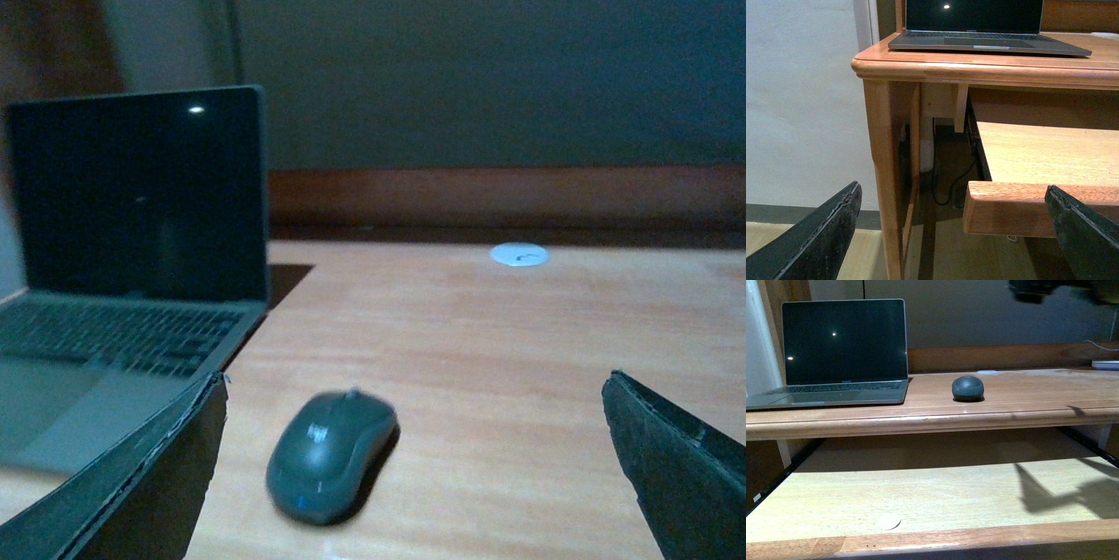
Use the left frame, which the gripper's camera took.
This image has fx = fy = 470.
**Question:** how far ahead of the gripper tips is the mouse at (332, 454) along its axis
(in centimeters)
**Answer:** In the pointing direction, the distance still to close between the jaws and the mouse at (332, 454) is 9.3 centimeters.

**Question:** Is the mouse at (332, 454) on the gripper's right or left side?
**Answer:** Horizontally, the mouse at (332, 454) is offset from the gripper to the left.

